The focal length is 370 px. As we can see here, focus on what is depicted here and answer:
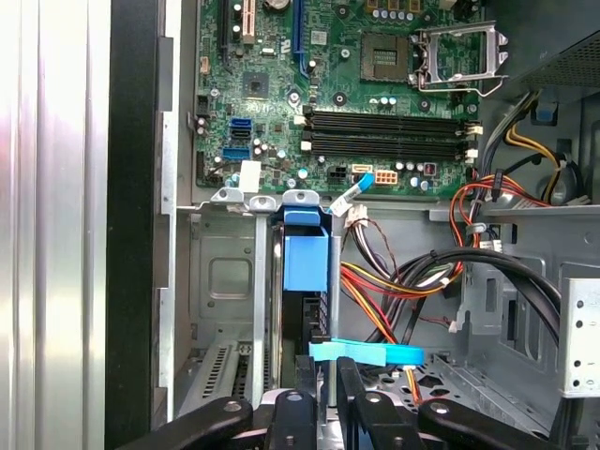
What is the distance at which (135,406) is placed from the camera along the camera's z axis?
0.508 ft

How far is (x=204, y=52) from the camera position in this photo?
0.305 meters

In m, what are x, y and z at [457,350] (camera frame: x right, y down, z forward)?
(0.148, 0.112, 0.345)

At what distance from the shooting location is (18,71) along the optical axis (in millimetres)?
311

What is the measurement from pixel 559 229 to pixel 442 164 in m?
0.115

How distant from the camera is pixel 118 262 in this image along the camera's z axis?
0.153 meters

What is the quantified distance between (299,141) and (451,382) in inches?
9.13

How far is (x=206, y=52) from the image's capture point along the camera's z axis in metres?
0.305

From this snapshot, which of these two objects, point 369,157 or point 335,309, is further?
point 369,157

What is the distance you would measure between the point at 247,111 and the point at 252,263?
0.130m

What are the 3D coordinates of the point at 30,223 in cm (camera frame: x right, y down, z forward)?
(-23.2, -0.6, 31.6)

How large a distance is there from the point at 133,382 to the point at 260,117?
0.739ft

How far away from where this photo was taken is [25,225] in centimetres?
31.6

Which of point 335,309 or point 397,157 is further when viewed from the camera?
point 397,157

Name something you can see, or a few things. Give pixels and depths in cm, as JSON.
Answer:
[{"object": "drive cage", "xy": [306, 262], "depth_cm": 17.7}, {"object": "motherboard", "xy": [282, 93], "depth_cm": 31.2}]

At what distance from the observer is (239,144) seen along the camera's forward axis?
0.309 m

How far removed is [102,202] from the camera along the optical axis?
0.320 meters
